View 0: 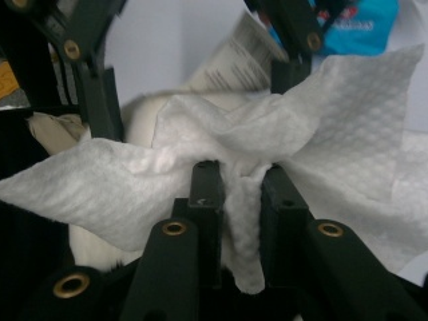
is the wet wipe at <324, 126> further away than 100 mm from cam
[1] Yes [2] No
2
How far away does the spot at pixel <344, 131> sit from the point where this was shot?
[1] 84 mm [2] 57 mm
1
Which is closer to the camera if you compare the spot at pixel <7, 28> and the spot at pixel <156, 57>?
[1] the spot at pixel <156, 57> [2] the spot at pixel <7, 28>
1
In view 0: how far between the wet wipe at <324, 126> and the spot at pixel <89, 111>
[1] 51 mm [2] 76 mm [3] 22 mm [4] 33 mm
2
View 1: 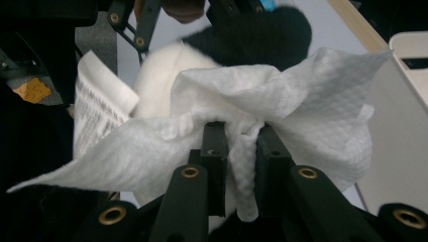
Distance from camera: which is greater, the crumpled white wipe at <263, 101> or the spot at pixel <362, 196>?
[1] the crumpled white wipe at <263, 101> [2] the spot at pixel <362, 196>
2
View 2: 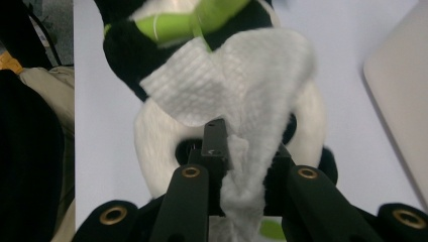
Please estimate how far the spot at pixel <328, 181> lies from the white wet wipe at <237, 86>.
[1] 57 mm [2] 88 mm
1
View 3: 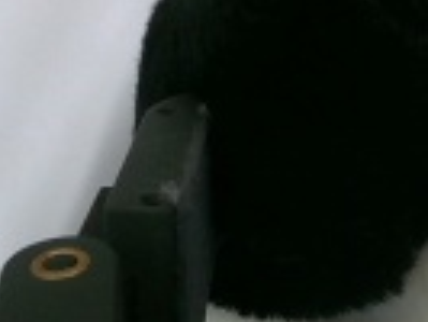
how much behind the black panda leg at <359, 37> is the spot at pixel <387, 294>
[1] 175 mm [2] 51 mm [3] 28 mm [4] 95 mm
3
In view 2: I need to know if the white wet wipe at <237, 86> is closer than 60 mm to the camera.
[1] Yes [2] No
2
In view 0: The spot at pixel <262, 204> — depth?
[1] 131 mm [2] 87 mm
2
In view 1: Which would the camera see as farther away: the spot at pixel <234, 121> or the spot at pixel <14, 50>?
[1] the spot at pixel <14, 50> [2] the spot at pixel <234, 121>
1
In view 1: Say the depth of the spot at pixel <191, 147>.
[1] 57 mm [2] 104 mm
2
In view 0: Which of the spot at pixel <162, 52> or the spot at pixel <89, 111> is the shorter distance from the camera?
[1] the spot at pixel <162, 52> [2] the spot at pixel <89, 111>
2
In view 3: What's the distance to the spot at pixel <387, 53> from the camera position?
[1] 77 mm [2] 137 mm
1
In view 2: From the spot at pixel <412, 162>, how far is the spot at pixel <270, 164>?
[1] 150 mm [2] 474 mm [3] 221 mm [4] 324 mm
3
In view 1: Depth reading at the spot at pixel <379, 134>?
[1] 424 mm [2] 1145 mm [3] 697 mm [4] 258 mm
4
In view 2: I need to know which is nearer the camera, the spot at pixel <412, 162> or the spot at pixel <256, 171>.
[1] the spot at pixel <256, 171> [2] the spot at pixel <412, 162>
1
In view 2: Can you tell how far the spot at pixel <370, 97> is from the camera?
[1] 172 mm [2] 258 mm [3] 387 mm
2
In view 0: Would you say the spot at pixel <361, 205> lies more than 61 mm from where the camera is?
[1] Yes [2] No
1
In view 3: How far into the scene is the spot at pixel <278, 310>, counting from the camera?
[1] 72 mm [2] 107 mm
2
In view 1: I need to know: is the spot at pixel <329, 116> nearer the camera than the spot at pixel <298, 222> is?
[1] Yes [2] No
2
